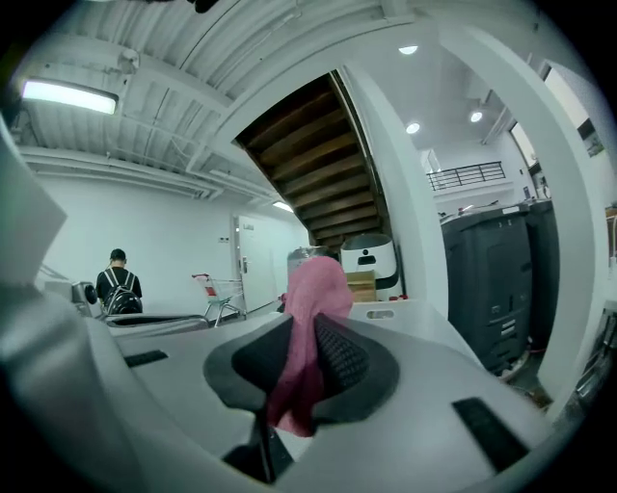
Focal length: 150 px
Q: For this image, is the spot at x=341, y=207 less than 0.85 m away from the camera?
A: no
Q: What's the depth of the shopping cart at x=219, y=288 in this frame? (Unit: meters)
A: Roughly 2.0 m.
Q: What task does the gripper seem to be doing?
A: It seems to be holding up a soft pink item, perhaps to move it somewhere.
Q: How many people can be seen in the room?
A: There is one person in the room.
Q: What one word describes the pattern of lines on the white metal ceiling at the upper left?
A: Ridged
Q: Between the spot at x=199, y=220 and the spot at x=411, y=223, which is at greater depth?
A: The spot at x=199, y=220 is the more distant one.
